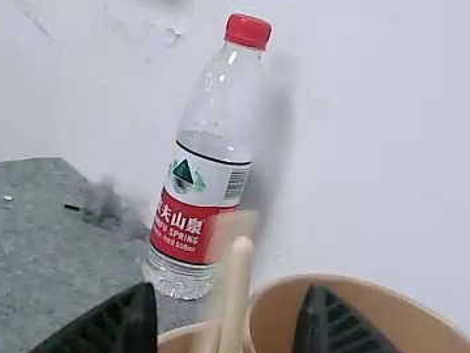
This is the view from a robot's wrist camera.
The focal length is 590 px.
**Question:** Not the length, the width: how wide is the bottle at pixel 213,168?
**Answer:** 58mm

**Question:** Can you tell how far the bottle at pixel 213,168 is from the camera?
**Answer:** 419mm

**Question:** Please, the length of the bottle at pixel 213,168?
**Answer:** 214mm

